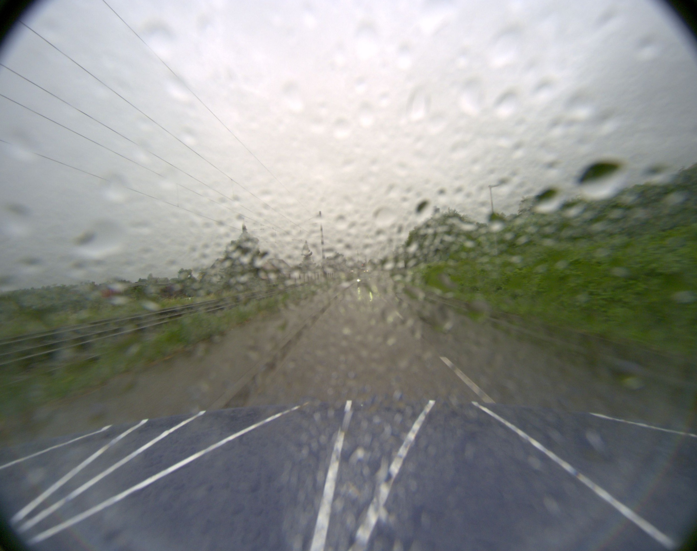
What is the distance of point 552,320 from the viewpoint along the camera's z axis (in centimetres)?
604

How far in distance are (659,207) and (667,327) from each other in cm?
869

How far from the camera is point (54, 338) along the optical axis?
27.5 feet

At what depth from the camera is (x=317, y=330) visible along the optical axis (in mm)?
7387

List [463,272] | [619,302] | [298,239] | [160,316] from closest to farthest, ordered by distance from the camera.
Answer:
[619,302] < [160,316] < [463,272] < [298,239]

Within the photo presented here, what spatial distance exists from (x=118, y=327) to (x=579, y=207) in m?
23.4

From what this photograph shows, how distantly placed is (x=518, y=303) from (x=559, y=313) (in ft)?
6.28

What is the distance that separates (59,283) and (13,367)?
34592 mm

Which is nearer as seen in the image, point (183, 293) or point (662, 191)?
point (662, 191)

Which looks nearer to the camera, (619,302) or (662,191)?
(619,302)

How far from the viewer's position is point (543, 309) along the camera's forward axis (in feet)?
22.1

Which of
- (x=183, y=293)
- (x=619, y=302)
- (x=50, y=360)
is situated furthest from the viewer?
(x=183, y=293)

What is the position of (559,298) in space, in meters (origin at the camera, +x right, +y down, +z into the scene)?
(5.98, 0.58, 6.98)

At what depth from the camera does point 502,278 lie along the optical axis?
10239mm

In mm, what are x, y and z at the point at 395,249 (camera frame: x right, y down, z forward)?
(11625, -7368, 62946)

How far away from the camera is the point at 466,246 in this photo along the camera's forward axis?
35880mm

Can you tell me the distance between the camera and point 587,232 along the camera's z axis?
12505 millimetres

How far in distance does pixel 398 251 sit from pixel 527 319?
56.5 metres

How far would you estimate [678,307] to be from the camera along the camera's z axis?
14.0ft

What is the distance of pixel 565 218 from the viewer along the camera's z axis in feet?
46.0

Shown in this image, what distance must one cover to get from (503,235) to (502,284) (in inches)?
531

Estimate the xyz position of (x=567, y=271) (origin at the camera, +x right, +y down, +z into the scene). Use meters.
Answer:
(6.66, -0.21, 7.49)

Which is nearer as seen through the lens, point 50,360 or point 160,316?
point 50,360
